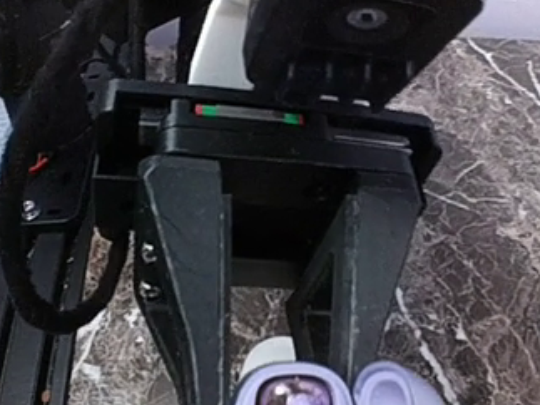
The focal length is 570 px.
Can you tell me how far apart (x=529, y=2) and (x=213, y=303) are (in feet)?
2.120

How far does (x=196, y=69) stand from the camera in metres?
0.157

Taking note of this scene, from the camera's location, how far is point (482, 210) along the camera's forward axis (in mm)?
381

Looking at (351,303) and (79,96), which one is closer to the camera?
(351,303)

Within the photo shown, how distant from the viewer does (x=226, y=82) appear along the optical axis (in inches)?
6.31

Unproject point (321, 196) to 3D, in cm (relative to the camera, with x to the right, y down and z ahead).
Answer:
(1.4, -0.2, 15.9)

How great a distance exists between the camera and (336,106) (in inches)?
6.43

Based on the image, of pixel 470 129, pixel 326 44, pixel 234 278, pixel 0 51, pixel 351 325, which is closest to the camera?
pixel 326 44

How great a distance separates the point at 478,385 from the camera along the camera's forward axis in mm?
282

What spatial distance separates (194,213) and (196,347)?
32 millimetres

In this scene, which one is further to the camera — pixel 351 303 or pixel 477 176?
pixel 477 176

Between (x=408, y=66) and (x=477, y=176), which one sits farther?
(x=477, y=176)

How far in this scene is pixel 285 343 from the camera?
27.7cm

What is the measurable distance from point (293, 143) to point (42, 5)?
25.4 cm

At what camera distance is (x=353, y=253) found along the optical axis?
140 mm

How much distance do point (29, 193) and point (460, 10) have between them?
0.356 m

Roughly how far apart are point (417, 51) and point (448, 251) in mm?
269

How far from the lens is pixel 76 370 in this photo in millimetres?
290

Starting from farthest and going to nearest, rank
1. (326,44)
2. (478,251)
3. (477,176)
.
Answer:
(477,176) → (478,251) → (326,44)

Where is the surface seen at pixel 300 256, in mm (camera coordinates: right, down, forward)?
(10, 17, 184)

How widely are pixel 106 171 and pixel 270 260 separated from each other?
0.193 feet

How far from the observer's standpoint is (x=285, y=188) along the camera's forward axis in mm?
154

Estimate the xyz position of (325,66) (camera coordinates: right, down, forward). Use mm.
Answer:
(11, -27, 111)
